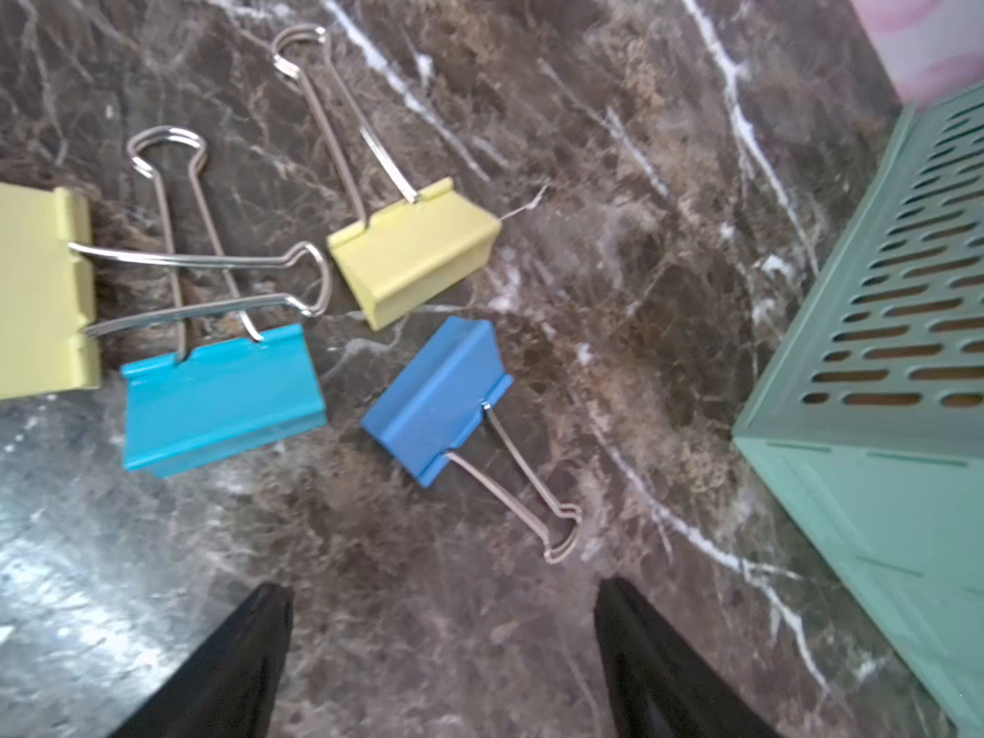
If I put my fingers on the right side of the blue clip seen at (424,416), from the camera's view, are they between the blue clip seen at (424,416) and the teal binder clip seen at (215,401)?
no
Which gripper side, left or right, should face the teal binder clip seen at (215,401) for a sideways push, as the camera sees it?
left
